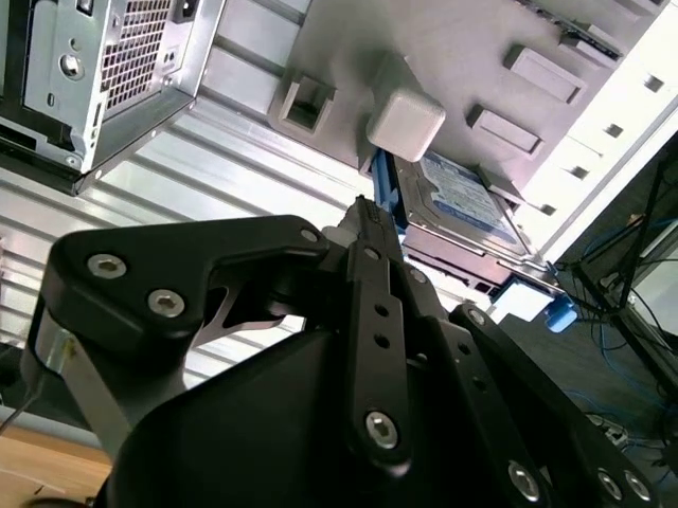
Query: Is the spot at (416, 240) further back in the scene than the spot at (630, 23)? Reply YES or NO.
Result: NO
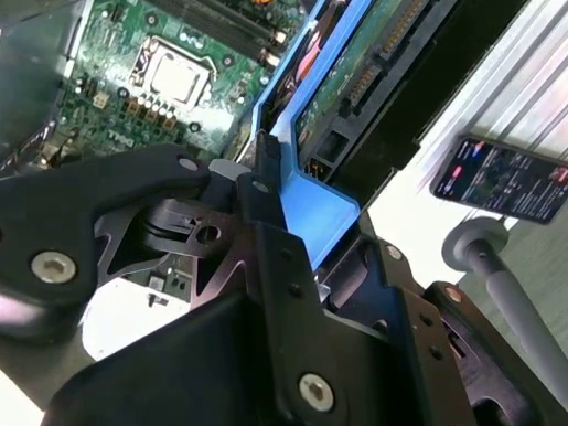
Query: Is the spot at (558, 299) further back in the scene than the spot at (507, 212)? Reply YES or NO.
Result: YES
